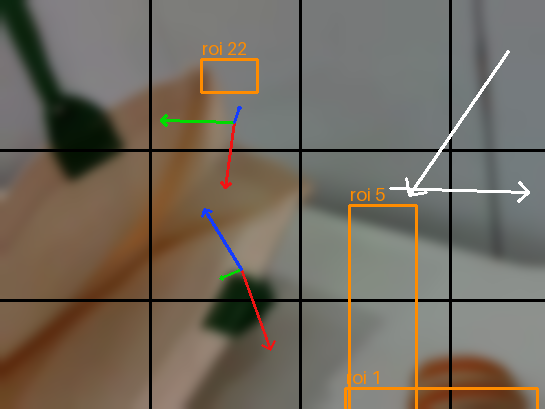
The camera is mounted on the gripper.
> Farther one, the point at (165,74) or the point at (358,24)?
The point at (165,74).
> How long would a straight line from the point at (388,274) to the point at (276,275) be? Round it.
Around 4 inches.
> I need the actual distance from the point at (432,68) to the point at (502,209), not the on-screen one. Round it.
Around 5 inches.
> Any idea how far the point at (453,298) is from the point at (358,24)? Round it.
Around 10 inches.
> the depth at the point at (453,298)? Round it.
Around 16 inches.
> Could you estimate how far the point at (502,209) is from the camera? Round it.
Around 18 inches.
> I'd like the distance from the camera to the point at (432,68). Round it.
Around 17 inches.
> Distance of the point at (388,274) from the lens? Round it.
Around 18 inches.
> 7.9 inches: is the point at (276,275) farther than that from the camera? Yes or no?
Yes.
